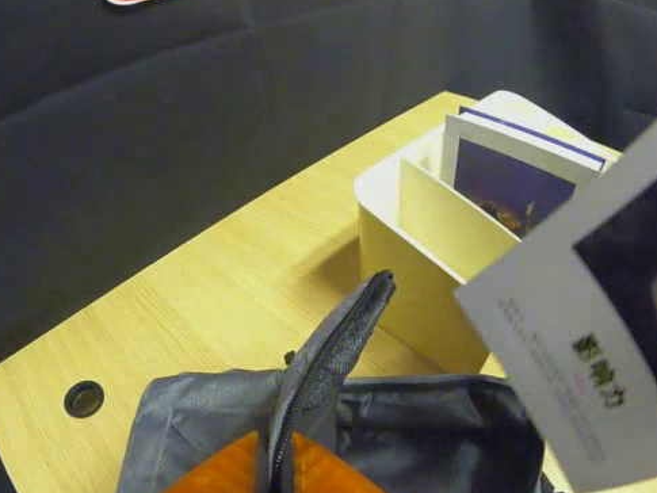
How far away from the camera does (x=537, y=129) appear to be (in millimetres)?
531

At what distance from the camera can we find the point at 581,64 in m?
1.053

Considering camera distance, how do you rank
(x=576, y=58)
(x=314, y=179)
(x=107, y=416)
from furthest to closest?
(x=576, y=58) > (x=314, y=179) > (x=107, y=416)

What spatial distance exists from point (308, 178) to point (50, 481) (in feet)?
2.115

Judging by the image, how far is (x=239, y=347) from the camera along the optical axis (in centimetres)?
48.7

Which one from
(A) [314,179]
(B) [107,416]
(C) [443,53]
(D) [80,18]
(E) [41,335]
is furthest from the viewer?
(C) [443,53]

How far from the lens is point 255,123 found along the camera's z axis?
0.574 meters

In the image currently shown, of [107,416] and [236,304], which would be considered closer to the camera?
[107,416]

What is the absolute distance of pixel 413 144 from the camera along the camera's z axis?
18.02 inches

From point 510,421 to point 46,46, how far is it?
1.949 ft

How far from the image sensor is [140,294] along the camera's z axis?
1.799 ft

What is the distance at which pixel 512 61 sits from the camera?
1109mm

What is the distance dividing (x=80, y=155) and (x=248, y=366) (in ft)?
1.078

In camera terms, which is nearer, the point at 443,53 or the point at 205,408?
the point at 205,408

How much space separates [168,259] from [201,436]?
0.320 meters

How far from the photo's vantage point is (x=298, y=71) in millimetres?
574

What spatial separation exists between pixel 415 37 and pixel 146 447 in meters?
0.880

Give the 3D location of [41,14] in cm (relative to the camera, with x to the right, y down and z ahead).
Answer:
(-24.7, -24.8, 27.5)

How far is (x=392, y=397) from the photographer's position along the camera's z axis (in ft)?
1.262

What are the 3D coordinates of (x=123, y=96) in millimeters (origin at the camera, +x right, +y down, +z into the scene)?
(-211, -185, 399)

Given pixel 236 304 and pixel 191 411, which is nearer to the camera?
pixel 191 411

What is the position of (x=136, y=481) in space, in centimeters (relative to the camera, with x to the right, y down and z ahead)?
(-17.1, 25.0, 31.8)

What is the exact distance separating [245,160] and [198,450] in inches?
17.33
